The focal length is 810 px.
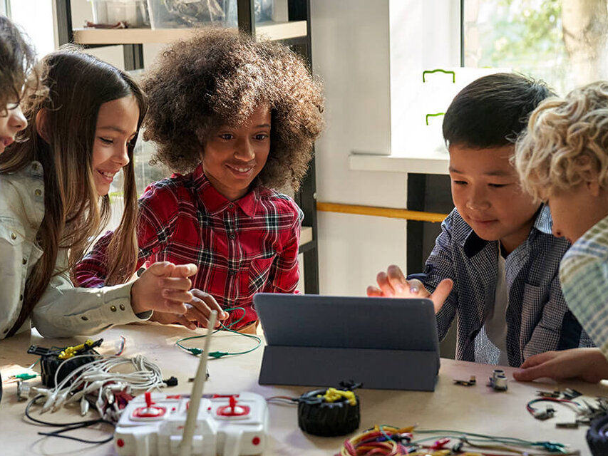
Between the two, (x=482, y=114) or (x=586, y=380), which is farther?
(x=482, y=114)

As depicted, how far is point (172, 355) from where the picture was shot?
3.98 feet

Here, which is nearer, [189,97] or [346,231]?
[189,97]

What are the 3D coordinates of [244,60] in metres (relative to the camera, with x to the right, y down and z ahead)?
(-0.13, -0.36, 1.77)

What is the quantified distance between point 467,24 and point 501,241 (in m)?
1.22

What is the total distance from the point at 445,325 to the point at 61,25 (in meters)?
1.46

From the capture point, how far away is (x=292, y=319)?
109cm

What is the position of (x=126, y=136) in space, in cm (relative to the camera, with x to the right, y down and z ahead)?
(-33, -17, 152)

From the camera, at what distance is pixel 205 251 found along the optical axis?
1779 mm

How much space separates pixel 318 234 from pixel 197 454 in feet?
5.69

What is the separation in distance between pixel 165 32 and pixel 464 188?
3.41 feet

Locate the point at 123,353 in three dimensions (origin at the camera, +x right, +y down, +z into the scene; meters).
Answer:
(-0.27, 0.19, 1.23)

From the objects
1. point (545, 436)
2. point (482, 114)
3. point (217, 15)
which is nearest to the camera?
point (545, 436)

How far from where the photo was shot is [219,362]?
46.3 inches

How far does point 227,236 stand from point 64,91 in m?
0.49

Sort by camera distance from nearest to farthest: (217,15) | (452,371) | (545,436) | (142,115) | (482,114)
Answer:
(545,436) < (452,371) < (482,114) < (142,115) < (217,15)

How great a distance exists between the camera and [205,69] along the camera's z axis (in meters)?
1.75

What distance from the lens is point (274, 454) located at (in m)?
0.88

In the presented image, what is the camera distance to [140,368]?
44.7 inches

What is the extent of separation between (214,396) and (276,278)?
3.10ft

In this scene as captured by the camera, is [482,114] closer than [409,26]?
Yes

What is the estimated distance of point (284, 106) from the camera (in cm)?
180

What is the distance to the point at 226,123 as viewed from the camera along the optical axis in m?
1.72
